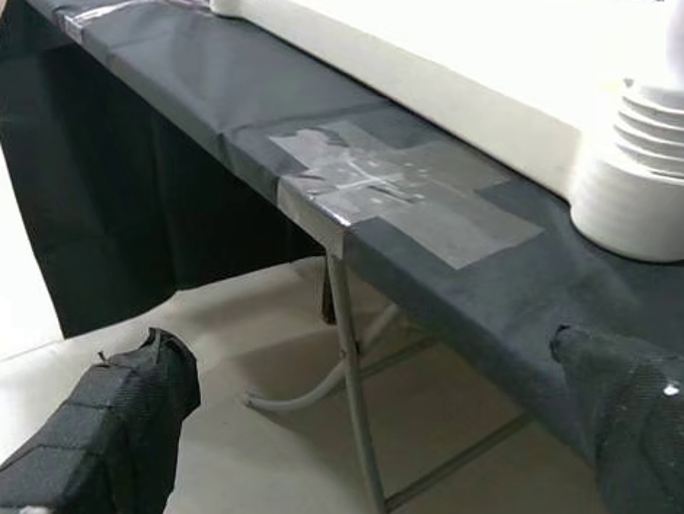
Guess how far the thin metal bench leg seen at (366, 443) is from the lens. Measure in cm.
Maybe 72.1cm.

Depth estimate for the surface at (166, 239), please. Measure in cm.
Approximately 96.3cm.

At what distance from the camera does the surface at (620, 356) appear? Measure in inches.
Approximately 3.4in.

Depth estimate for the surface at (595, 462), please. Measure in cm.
Close to 8.7cm.

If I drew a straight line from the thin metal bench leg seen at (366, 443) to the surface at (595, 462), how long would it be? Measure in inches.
Somewhere around 26.2in.

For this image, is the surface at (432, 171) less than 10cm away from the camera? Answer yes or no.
No

